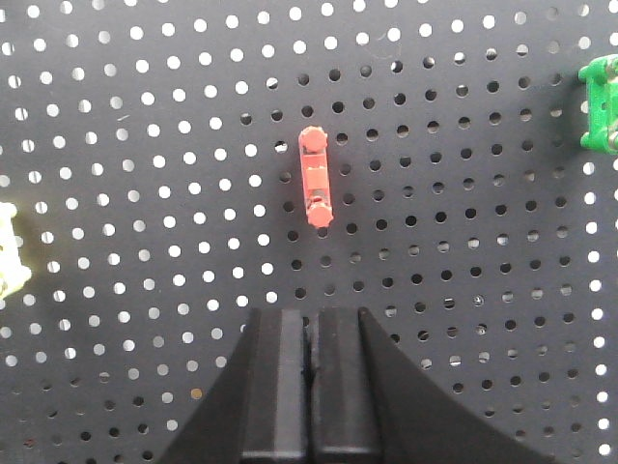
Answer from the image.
What's the camera depth reading for the small red switch at (x=316, y=189)? [m] -> 0.235
Need depth of point (x=323, y=267) from the camera. [m] -> 0.265
Is point (x=479, y=150) further back in the scene than point (x=342, y=319)? Reply YES or NO. -> YES
farther from camera: point (x=202, y=105) than point (x=335, y=361)? Reply YES or NO. -> YES
Let me know the depth of point (x=437, y=64). [m] -> 0.253
